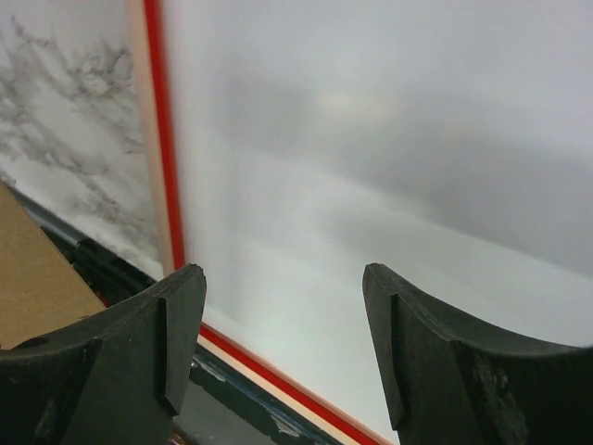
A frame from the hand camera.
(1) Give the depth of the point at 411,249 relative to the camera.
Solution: 19.2 cm
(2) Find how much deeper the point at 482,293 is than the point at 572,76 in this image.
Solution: 5.7 cm
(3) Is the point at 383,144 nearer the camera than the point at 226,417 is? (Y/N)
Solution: Y
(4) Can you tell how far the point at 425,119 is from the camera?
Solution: 15.7 cm
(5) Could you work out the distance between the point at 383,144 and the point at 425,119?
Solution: 2.3 cm
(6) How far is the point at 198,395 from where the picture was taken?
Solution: 46.1 cm
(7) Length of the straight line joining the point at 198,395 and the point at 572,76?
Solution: 48.6 cm
